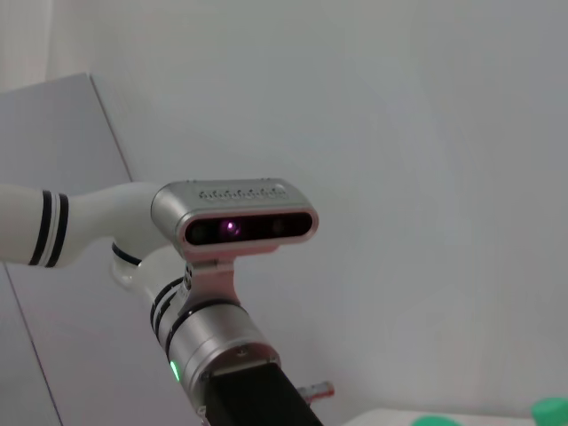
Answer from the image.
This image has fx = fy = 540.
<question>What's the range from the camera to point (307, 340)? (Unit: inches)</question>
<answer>That's 39.9 inches.</answer>
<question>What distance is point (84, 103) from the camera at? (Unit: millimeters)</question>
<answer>Depth: 1686 millimeters.</answer>
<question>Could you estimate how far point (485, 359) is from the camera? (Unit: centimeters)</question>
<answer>Maybe 66.7 centimeters.</answer>
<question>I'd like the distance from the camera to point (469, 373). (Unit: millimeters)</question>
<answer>693 millimeters or so.</answer>
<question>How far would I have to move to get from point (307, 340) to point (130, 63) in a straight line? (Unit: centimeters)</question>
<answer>Looks like 87.5 centimeters.</answer>
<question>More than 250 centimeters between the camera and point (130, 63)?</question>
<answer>No.</answer>
